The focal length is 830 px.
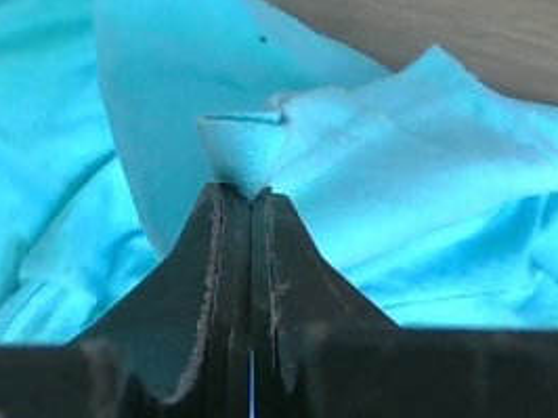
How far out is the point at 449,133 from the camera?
0.965 feet

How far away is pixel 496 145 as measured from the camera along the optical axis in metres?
0.30

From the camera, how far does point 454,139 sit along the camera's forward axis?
11.58 inches

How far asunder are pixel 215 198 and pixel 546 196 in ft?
0.85

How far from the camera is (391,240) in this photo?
0.29 m

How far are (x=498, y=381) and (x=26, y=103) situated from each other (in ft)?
0.87

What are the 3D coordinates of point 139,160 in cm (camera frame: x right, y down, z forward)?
(-4.0, -1.4, 23.3)

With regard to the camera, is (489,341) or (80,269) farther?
(80,269)

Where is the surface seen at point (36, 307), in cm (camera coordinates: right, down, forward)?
(-8.1, 3.2, 27.8)

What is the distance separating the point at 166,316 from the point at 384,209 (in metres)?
0.20

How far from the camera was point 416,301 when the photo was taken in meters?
0.34

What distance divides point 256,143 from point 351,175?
13.0 cm

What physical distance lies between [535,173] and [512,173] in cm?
1.5

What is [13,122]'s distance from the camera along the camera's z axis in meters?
0.28

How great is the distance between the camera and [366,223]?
27.9 cm

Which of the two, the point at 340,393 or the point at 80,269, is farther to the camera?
the point at 80,269

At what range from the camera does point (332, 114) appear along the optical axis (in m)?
0.26

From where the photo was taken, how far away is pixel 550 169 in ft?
1.05

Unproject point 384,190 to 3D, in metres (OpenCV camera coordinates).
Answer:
(0.036, -0.007, 0.279)
